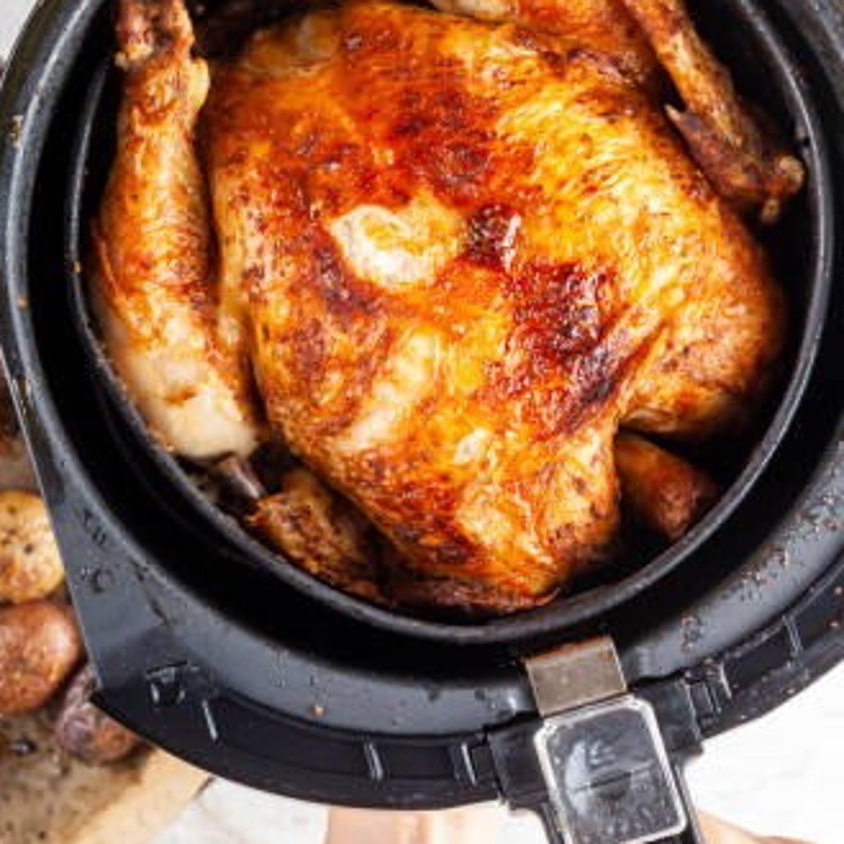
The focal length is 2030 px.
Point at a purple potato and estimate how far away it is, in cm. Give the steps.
Pixel: (91, 724)
Edge pixels: (70, 681), (114, 763)
Apparent size = √((114 − 70)² + (763 − 681)²) = 93 px
True size ≈ 3.1 cm
Depth = focal length × true size ÷ apparent size = 2030 × 3.1 ÷ 93 = 67.7 cm
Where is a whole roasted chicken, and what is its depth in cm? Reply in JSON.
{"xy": [445, 244], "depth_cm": 52.9}
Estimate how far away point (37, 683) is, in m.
0.679
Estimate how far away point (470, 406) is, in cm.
52.9
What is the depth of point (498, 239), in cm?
52.8
